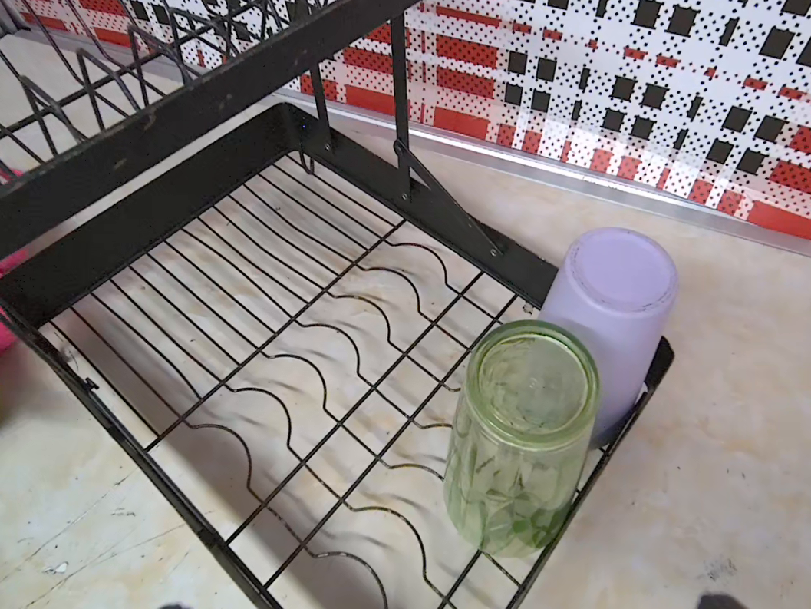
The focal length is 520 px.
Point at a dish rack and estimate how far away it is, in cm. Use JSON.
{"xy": [258, 294], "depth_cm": 44.0}
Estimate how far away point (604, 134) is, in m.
0.556
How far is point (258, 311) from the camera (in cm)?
43.1
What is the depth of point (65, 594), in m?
0.332
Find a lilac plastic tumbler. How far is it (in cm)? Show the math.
Location: (611, 300)
Edges: (541, 310), (654, 352)
Span in the image = √((654 − 541)² + (352 − 310)²) = 121 px
Physical span ≈ 6.7 cm
Depth = focal length × physical span / span in the image = 520 × 6.7 / 121 = 28.8 cm
